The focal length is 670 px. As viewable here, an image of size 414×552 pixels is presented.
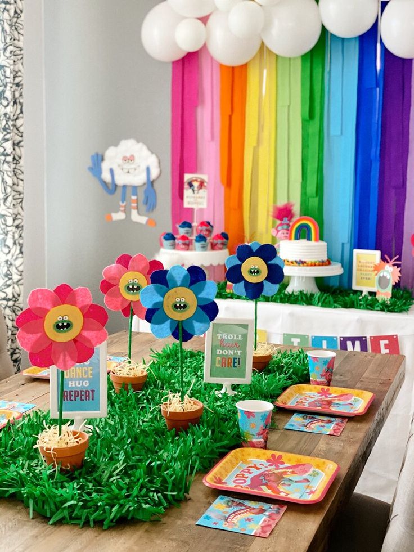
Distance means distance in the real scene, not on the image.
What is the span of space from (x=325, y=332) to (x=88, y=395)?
1.80m

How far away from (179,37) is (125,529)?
2.83 meters

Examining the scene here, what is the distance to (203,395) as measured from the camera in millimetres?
1691

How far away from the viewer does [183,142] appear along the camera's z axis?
146 inches

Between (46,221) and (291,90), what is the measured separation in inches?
62.4

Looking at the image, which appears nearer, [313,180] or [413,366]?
[413,366]

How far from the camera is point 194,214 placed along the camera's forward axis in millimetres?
3713

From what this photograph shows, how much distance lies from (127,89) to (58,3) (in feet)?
2.04

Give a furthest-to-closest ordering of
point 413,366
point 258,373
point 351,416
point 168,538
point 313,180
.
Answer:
point 313,180 → point 413,366 → point 258,373 → point 351,416 → point 168,538

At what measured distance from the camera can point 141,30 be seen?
3.67 meters

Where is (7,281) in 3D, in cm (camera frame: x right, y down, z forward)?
(-104, 3, 350)

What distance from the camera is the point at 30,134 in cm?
374

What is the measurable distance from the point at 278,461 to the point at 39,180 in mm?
2852

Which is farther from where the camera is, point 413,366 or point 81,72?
point 81,72

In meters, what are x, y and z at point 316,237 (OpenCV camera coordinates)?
(0.55, -0.19, 3.36)

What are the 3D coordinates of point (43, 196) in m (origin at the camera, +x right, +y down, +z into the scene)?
(-0.94, -0.46, 3.87)

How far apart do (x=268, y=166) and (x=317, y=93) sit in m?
0.45

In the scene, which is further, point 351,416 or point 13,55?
point 13,55

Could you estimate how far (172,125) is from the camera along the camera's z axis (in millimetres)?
3701

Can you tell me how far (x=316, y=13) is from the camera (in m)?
3.21

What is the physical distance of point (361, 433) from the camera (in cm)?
155

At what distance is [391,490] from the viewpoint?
2.78 m

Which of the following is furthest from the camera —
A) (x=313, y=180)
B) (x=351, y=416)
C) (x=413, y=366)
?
(x=313, y=180)
